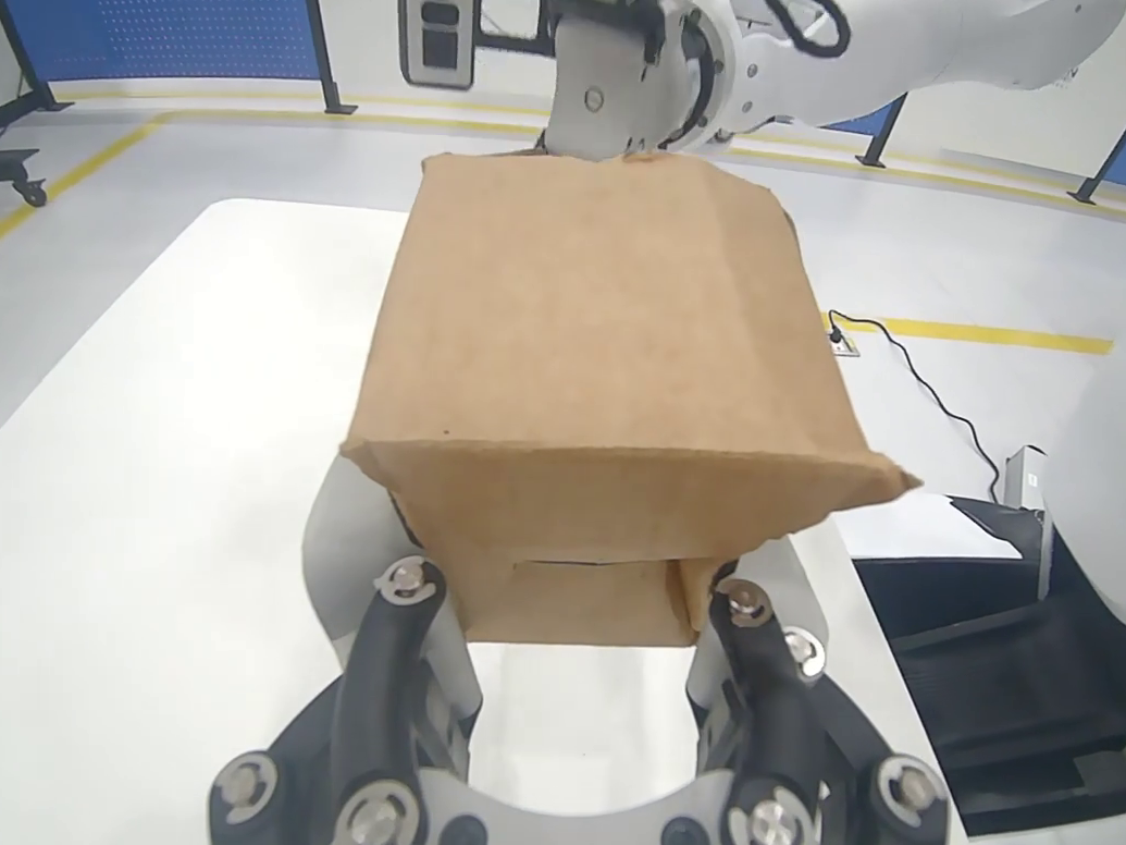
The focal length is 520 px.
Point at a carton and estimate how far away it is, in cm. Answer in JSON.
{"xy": [603, 347], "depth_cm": 7.7}
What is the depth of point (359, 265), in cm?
52.3
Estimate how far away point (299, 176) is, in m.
2.07
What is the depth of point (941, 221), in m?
2.43
